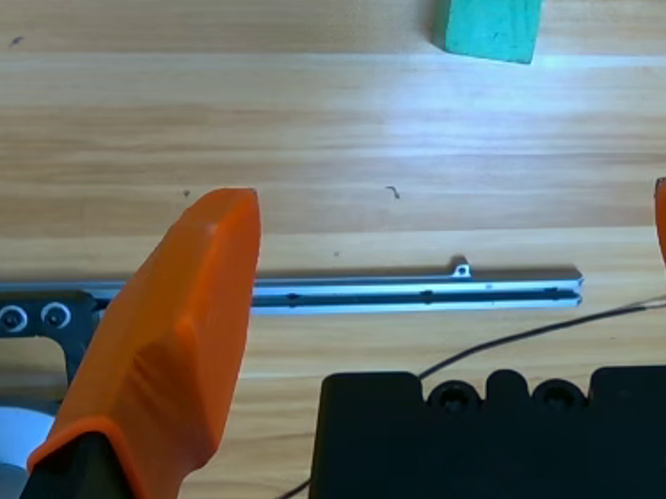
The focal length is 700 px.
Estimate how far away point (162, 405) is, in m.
0.095
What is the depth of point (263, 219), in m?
0.357
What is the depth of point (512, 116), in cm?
35.7
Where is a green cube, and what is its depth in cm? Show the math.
Location: (491, 6)
Edges: (440, 3), (540, 18)
Size in pixels = sqrt((540 - 440)^2 + (18 - 3)^2) = 101 px
Real size ≈ 4.4 cm
Distance from the camera = focal length * real size / size in pixels = 700 * 4.4 / 101 = 30.5 cm
